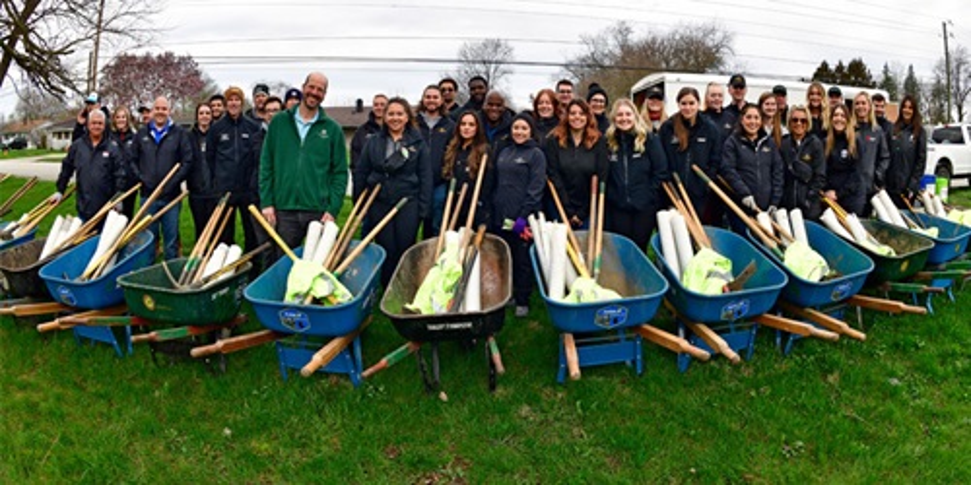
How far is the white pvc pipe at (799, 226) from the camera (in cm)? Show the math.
Edge pixels: (795, 208), (801, 242)
Physical span ≈ 26.0 cm
Span in the image = √((801 − 795)² + (242 − 208)²) = 35 px
Focal length ≈ 670 px
Depth = focal length × physical span / span in the image = 670 × 26.0 / 35 = 497.7 cm
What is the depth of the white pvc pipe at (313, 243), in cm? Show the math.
Edge pixels: (317, 220), (306, 260)
Physical span ≈ 28.3 cm
Span in the image = √((317 − 306)² + (260 − 220)²) = 41 px
Depth = focal length × physical span / span in the image = 670 × 28.3 / 41 = 462.5 cm
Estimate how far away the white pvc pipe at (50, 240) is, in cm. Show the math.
Edge pixels: (61, 215), (40, 260)
Physical span ≈ 40.3 cm
Span in the image = √((61 − 40)² + (260 − 215)²) = 50 px
Depth = focal length × physical span / span in the image = 670 × 40.3 / 50 = 540.0 cm
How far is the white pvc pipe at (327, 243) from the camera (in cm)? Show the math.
Edge pixels: (334, 222), (319, 264)
Physical span ≈ 30.0 cm
Span in the image = √((334 − 319)² + (264 − 222)²) = 45 px
Depth = focal length × physical span / span in the image = 670 × 30.0 / 45 = 446.7 cm
